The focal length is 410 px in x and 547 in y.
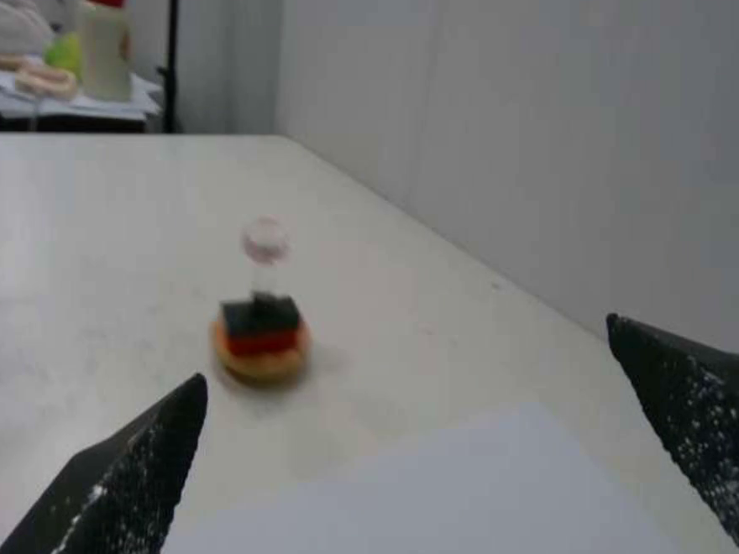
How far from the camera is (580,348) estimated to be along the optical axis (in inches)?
16.09

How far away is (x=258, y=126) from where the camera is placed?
3.309 ft

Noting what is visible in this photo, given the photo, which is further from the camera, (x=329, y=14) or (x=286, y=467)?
(x=329, y=14)

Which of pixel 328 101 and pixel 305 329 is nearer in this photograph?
pixel 305 329

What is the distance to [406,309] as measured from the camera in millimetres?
398

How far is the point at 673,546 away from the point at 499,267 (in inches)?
11.01

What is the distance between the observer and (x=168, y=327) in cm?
31.1

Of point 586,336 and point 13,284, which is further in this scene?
point 586,336

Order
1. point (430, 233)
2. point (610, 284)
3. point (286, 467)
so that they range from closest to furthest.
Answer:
point (286, 467), point (610, 284), point (430, 233)

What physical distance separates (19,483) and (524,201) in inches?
17.82

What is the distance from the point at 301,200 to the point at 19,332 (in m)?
0.326

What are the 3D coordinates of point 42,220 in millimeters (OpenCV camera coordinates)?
(-299, -39, 376)

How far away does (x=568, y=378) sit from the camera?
1.207 ft

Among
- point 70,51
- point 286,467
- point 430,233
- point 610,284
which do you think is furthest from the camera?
point 70,51

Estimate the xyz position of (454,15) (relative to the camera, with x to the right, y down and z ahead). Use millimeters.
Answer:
(101, -232, 477)

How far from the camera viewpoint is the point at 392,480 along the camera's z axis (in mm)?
250

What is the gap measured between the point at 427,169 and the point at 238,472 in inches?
15.85

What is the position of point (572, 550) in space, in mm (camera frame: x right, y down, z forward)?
(121, 122, 238)

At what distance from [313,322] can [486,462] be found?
0.162 metres

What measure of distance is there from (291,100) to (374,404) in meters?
0.575

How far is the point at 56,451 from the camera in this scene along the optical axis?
0.222 meters

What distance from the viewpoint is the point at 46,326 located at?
28.4cm

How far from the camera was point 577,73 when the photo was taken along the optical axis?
39.1cm
